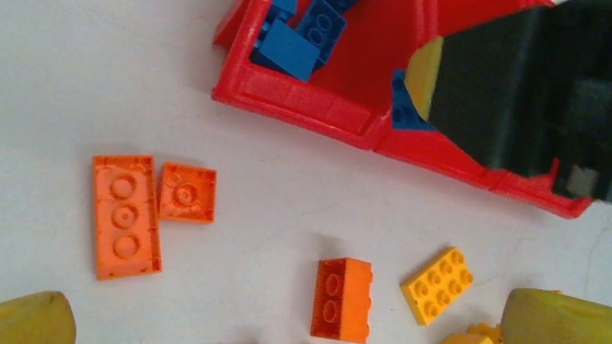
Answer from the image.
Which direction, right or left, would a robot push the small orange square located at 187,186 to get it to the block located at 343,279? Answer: Right.
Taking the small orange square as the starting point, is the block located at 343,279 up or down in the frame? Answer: Down.
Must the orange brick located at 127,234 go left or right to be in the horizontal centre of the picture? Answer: Right.
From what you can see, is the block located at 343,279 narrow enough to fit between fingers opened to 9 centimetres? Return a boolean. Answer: True
